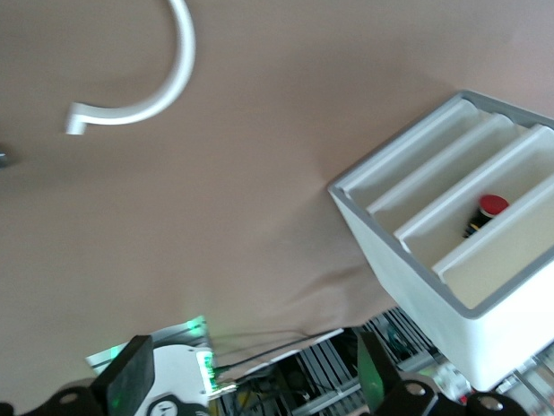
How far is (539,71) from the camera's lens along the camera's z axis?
2.049ft

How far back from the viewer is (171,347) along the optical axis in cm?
62.2

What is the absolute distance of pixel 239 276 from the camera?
0.599m

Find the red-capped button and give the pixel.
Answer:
(486, 214)

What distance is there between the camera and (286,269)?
0.643 meters

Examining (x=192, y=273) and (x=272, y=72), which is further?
(x=192, y=273)

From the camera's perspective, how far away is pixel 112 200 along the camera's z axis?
42.3 centimetres

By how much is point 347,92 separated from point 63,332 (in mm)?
534

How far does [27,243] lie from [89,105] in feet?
0.614

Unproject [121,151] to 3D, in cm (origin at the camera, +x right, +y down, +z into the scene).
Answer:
(-17.7, -6.5, 39.4)

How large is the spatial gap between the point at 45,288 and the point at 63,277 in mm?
26

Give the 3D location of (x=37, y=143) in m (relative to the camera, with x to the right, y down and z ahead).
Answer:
(-0.244, -0.066, 0.353)

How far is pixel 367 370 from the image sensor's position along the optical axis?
132 millimetres

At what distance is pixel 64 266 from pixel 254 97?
32.4 centimetres

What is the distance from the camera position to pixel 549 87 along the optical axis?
0.665 metres

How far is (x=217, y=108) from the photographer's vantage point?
1.356 ft

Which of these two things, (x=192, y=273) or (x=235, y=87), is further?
(x=192, y=273)

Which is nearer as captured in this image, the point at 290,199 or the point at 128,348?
the point at 128,348
